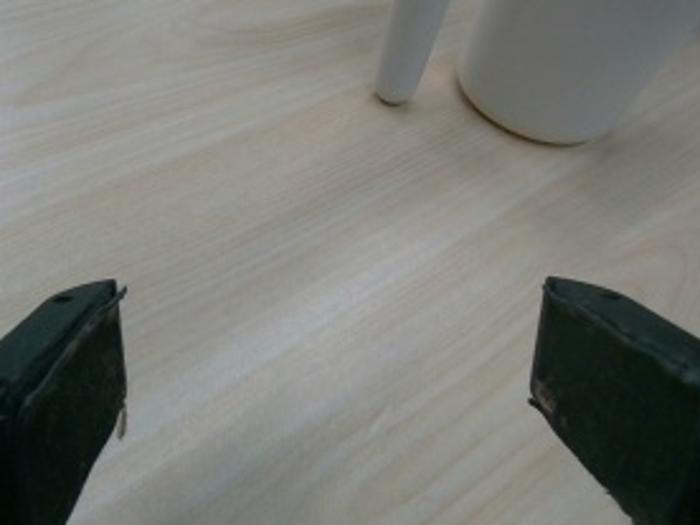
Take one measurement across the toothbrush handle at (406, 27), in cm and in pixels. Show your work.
Physical size: about 1.7 cm
Edges: (391, 22), (434, 38)
Apparent size = sqrt((434 - 391)^2 + (38 - 22)^2) = 46 px
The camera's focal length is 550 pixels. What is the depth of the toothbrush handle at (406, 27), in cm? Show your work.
Depth = focal length * physical size / apparent size = 550 * 1.7 / 46 = 20.3 cm
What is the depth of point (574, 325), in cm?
8.4
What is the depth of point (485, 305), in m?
0.174
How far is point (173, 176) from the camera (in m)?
0.189
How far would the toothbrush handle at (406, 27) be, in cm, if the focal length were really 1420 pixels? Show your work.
Depth = focal length * physical size / apparent size = 1420 * 1.7 / 46 = 52.5 cm
